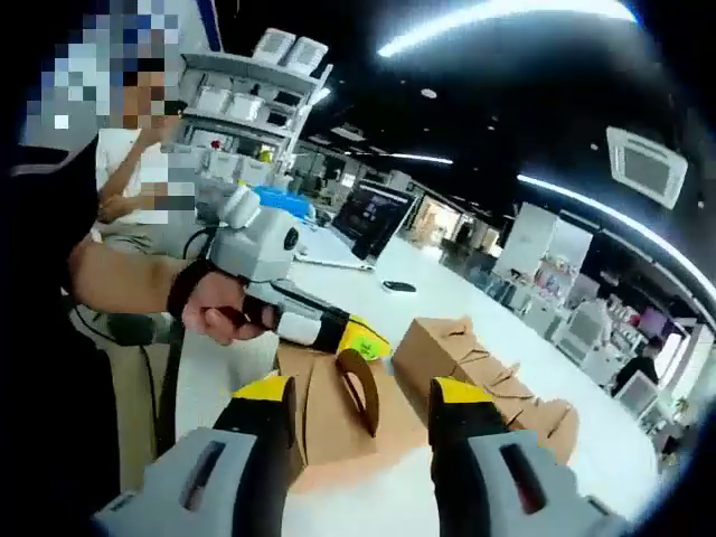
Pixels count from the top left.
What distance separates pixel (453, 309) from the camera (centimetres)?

Pixel (453, 309) is at a depth of 69.1 centimetres.

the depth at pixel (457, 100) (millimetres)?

The estimated depth of pixel (457, 100) from the camera is 2292 millimetres.

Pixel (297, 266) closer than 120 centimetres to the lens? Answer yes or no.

Yes.

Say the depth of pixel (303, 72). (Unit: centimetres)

Pixel (303, 72) lies at roughly 157.9 centimetres from the camera.

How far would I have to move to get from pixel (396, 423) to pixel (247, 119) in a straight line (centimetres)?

The real-world distance between pixel (396, 423) and pixel (247, 119) is approximately 230.5 centimetres.

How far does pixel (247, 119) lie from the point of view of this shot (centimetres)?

In this image, the depth of pixel (247, 119) is roughly 160.4 centimetres.

